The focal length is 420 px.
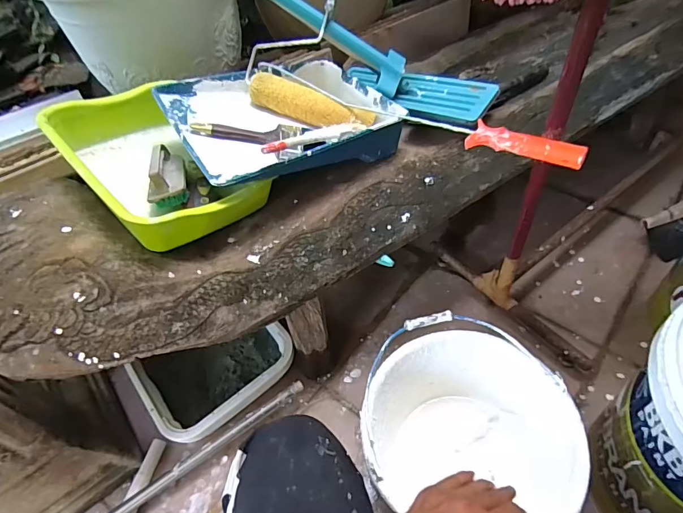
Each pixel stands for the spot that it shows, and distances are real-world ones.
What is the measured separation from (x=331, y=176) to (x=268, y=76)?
8.06 inches

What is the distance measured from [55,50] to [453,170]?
1.539 m

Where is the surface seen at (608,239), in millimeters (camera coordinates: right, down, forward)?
(632, -39, 992)

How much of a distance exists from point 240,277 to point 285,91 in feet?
1.117

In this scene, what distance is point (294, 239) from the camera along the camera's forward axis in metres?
0.658

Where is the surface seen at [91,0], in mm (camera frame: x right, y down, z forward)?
(-406, -414, 680)

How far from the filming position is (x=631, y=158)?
1148 millimetres

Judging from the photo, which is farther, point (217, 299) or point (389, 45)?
point (389, 45)

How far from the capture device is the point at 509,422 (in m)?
0.699

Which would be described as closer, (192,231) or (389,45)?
(192,231)

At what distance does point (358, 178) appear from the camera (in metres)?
0.729

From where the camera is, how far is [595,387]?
0.783m

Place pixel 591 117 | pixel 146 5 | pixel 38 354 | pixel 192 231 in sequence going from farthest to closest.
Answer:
pixel 591 117 > pixel 146 5 > pixel 192 231 > pixel 38 354

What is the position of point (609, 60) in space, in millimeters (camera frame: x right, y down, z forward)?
(548, -401, 858)

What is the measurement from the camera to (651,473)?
1.698 feet

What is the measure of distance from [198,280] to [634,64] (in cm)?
93.8

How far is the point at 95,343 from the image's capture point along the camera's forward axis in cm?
54.0

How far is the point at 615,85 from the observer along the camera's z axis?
32.91 inches

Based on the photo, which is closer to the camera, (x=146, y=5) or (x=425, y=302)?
(x=146, y=5)

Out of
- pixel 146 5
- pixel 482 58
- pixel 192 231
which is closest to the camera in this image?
pixel 192 231

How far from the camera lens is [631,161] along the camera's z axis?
1.146 meters

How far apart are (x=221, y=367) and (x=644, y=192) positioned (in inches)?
42.03

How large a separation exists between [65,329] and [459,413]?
61.6 cm
